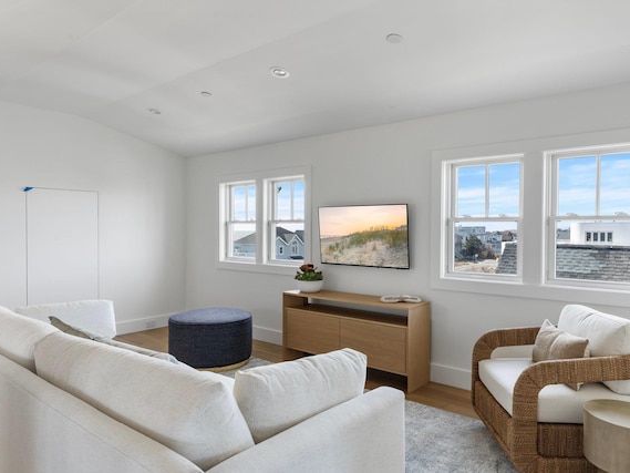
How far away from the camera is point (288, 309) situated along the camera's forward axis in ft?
14.6

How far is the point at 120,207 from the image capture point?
5.56 meters

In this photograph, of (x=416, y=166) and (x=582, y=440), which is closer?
(x=582, y=440)

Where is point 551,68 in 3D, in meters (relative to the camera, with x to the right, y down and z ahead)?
(1.61, -1.15, 2.94)

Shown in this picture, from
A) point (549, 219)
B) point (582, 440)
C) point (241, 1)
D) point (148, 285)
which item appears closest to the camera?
point (582, 440)

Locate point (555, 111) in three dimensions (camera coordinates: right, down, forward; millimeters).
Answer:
(1827, -952, 3290)

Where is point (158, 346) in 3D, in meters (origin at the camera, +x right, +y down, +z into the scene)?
(-1.82, 1.28, 5.00)

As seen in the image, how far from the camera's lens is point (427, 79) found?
3.31 meters

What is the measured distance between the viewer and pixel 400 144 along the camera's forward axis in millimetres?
4121

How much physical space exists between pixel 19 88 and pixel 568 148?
5007 mm

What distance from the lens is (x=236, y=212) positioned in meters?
5.88

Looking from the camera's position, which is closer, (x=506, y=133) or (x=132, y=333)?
(x=506, y=133)

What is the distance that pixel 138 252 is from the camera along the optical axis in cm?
576

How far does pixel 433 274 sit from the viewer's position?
392 centimetres

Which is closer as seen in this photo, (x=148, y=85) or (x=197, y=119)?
(x=148, y=85)

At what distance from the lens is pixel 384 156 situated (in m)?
4.23

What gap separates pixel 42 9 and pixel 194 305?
4.38 metres

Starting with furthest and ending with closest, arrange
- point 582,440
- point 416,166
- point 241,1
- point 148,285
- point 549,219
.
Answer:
point 148,285 → point 416,166 → point 549,219 → point 241,1 → point 582,440

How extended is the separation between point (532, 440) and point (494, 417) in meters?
0.34

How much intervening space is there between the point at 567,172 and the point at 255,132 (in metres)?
3.13

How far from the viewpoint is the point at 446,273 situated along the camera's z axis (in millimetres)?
3955

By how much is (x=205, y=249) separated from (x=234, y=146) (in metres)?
1.54

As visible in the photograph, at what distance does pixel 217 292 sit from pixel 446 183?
3.45 m
